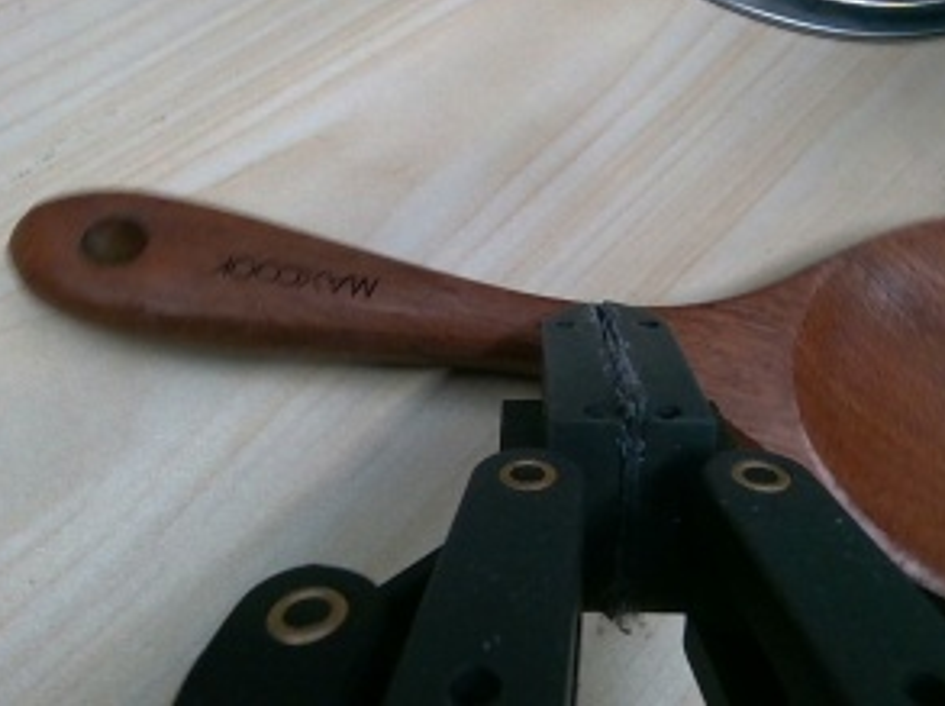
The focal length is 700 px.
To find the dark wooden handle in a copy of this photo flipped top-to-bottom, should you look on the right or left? Left.
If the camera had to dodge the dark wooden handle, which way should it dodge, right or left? Right.
